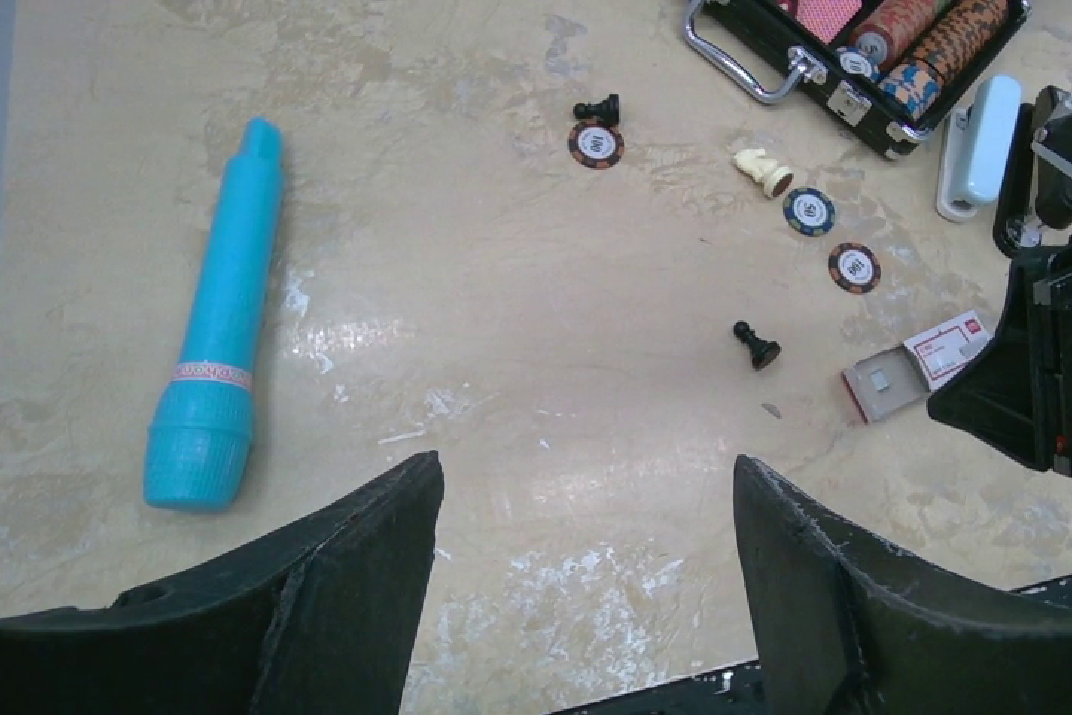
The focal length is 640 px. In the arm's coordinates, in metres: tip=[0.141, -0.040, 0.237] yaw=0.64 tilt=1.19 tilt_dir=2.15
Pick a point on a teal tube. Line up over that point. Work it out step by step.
Teal tube: at (201, 423)
Going straight down, the gripper lands at: (538, 542)
Gap right in the picture ≈ -0.169 m
Gap up in the picture ≈ 0.050 m
Picture right, in the arm's axes = (cos(yaw), sin(yaw)) = (cos(0.64), sin(0.64)) = (0.802, 0.597)
Picture up, in the arm's axes = (-sin(yaw), cos(yaw)) = (-0.597, 0.802)
Move = gap right × picture right + gap up × picture up = -0.169 × (0.802, 0.597) + 0.050 × (-0.597, 0.802) = (-0.165, -0.061) m
New position = tip + move = (0.141, -0.040) + (-0.165, -0.061) = (-0.024, -0.101) m
Length of the move = √((-0.165)² + (-0.061)²) = 0.176 m
Lined up to begin with (within 0.02 m)? 0.176 ≥ 0.02, so no
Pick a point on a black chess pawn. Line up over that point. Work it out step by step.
Black chess pawn: at (763, 349)
Going straight down, the gripper lands at: (538, 542)
Gap right in the picture ≈ 0.134 m
Gap up in the picture ≈ 0.118 m
Picture right, in the arm's axes = (cos(yaw), sin(yaw)) = (cos(0.64), sin(0.64)) = (0.802, 0.597)
Picture up, in the arm's axes = (-sin(yaw), cos(yaw)) = (-0.597, 0.802)
Move = gap right × picture right + gap up × picture up = 0.134 × (0.802, 0.597) + 0.118 × (-0.597, 0.802) = (0.037, 0.175) m
New position = tip + move = (0.141, -0.040) + (0.037, 0.175) = (0.178, 0.135) m
Length of the move = √(0.037² + 0.175²) = 0.179 m
Lined up to begin with (within 0.02 m)? 0.179 ≥ 0.02, so no
